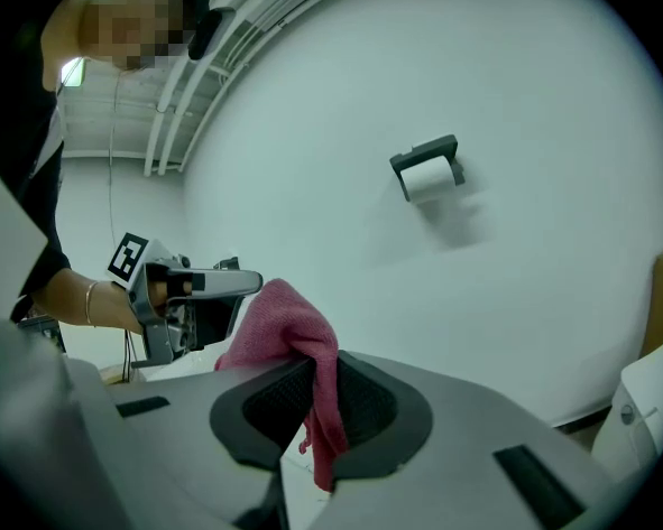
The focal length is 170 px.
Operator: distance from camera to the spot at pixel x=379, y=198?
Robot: About 0.50 metres.
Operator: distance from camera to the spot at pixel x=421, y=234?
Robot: About 0.45 metres.
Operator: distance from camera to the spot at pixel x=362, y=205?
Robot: About 0.53 metres.
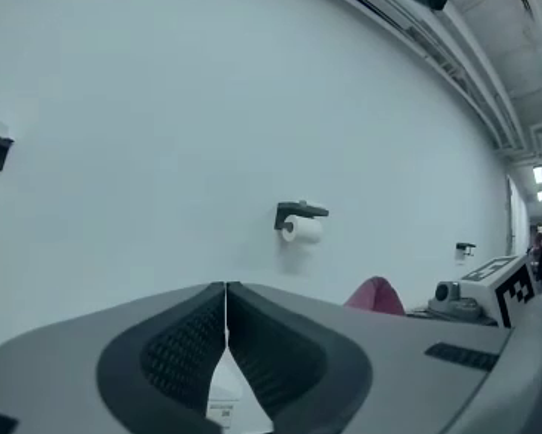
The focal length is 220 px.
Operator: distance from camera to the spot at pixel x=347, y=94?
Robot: About 1.04 metres.
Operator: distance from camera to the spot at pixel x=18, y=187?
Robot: About 0.41 metres.
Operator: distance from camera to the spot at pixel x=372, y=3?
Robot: About 1.14 metres.
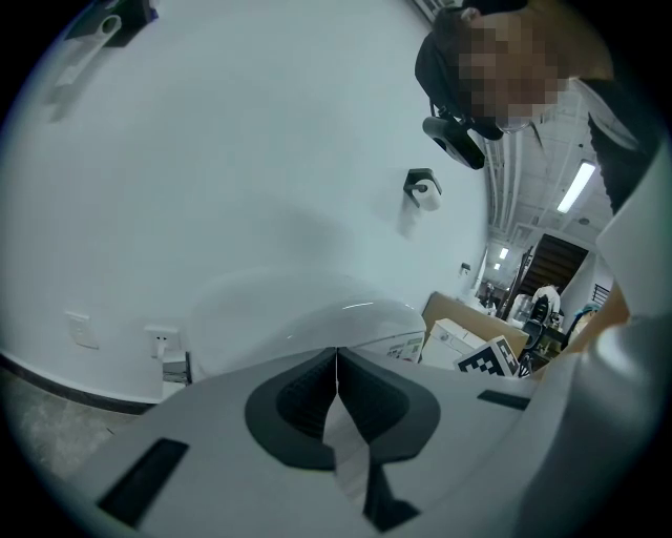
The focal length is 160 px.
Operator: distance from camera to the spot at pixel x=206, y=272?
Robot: About 0.29 metres.
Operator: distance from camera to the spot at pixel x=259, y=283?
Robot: About 0.37 metres.
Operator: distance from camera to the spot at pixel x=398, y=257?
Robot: About 0.70 metres.
